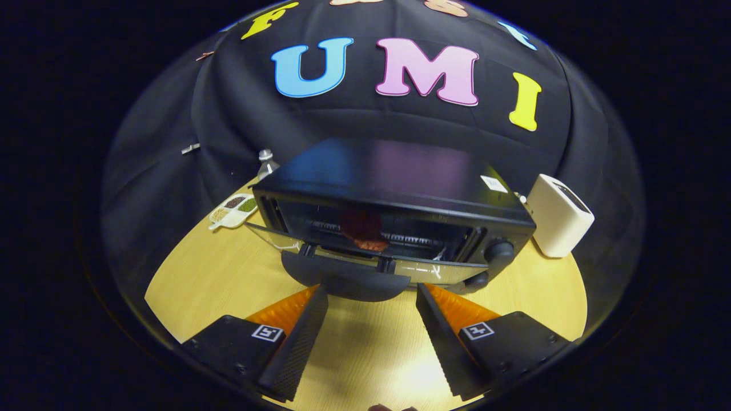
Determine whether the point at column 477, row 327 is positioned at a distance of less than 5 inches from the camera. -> yep
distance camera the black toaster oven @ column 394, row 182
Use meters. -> 0.191 meters
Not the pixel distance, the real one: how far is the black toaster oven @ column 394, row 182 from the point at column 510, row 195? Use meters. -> 0.150 meters
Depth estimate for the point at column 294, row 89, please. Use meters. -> 0.503 meters
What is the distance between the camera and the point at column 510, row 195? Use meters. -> 0.185 meters
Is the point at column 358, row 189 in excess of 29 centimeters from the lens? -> nope
